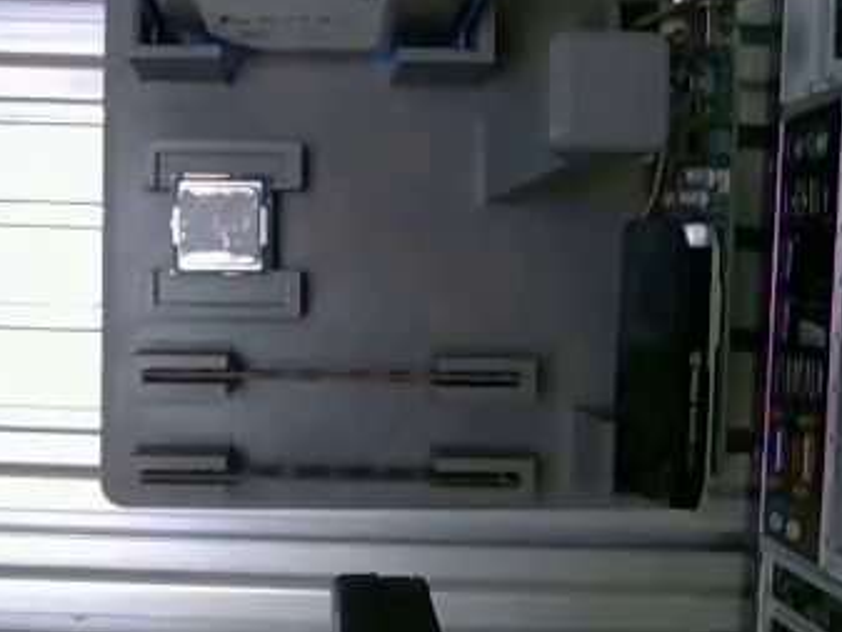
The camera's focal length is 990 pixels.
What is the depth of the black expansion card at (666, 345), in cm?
31.5
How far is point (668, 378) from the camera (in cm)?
31.0
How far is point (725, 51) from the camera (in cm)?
29.7
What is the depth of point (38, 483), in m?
0.379
